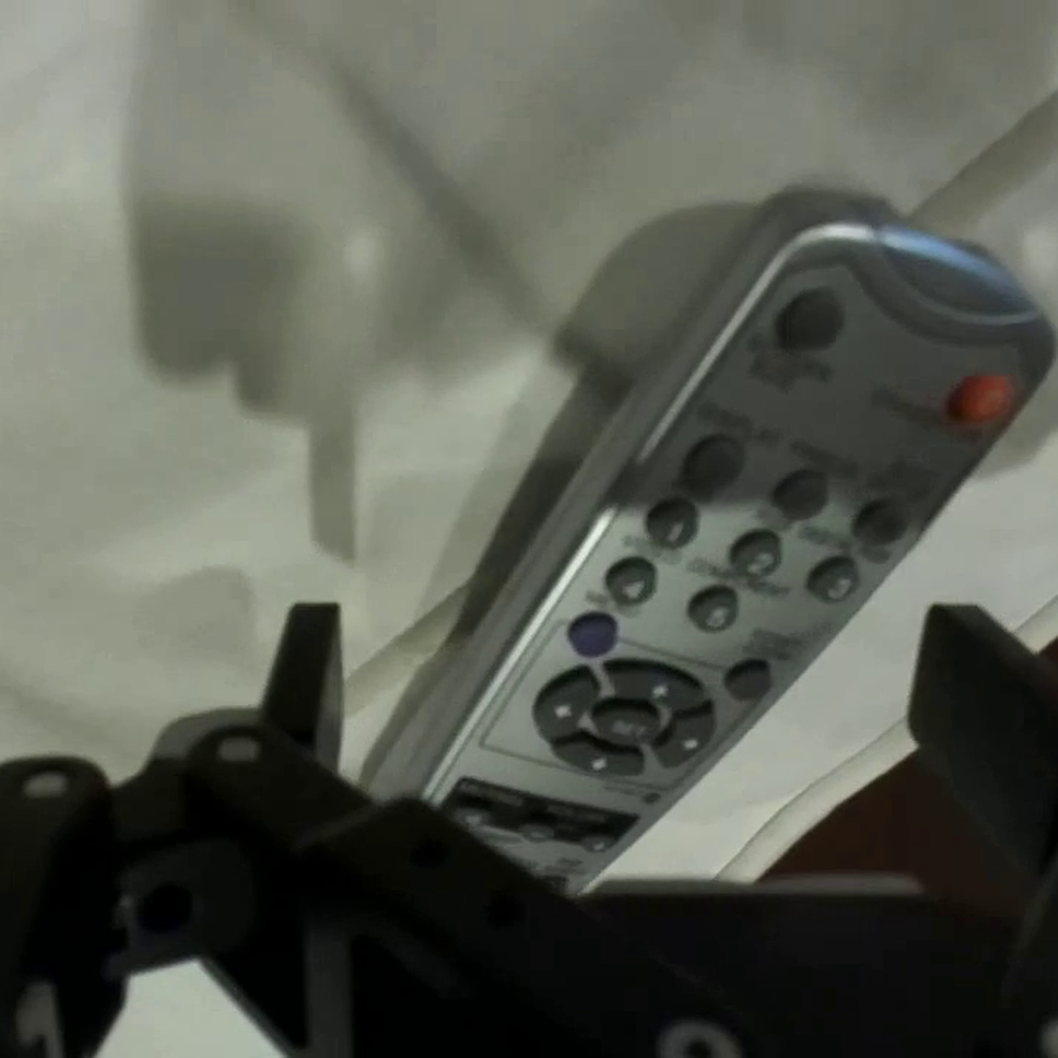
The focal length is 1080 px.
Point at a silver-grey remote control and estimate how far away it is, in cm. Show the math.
Pixel: (698, 581)
Opposite edges: (589, 453), (832, 638)
Span in pixels = sqrt((832 - 589)^2 + (638 - 453)^2) = 305 px
Physical span ≈ 4.6 cm
Depth = focal length * physical span / span in pixels = 1080 * 4.6 / 305 = 16.3 cm
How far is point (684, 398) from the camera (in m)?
0.140
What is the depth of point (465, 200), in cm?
16.4
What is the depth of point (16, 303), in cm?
17.9
